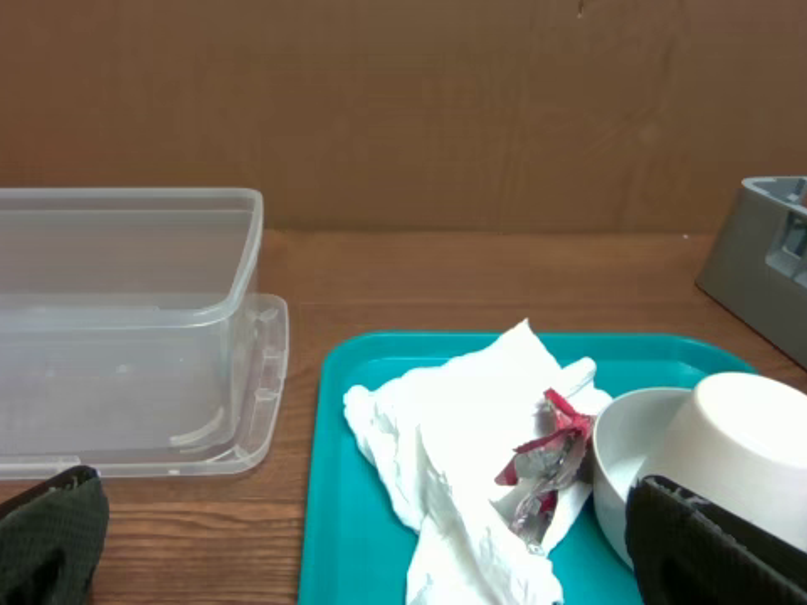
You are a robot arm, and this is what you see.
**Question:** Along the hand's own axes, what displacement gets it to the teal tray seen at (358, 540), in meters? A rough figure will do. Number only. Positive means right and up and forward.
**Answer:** [-0.01, -0.15, 0.12]

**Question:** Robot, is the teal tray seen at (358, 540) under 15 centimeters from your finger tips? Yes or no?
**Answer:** no

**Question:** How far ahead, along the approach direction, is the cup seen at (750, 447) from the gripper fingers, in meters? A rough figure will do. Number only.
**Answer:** 0.10

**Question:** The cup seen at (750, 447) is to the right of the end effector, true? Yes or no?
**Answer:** yes

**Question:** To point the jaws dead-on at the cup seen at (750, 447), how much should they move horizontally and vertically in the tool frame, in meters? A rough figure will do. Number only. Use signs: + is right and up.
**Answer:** [0.15, -0.07]

